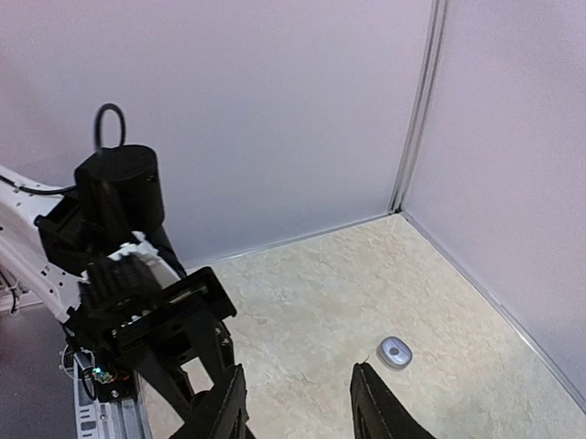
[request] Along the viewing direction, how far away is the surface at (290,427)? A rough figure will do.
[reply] I'd estimate 39 centimeters.
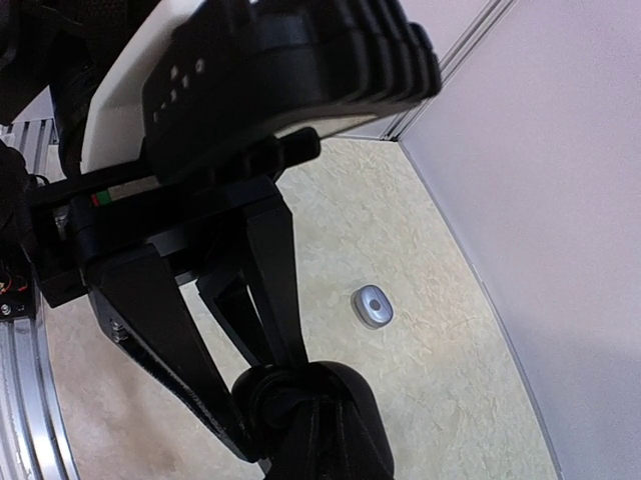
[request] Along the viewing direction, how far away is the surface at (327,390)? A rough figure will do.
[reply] I'd estimate 10 centimeters.
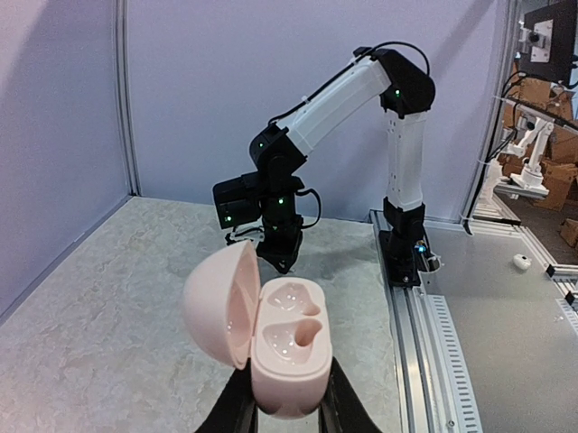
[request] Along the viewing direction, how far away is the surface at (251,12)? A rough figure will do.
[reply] I'd estimate 64 centimeters.
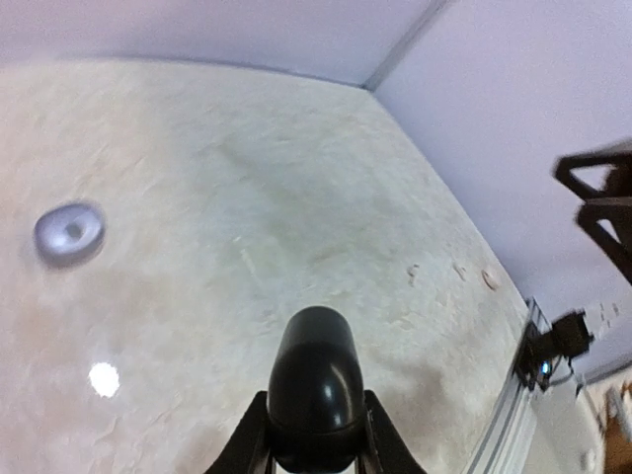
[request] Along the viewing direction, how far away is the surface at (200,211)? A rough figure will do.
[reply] I'd estimate 33 centimeters.
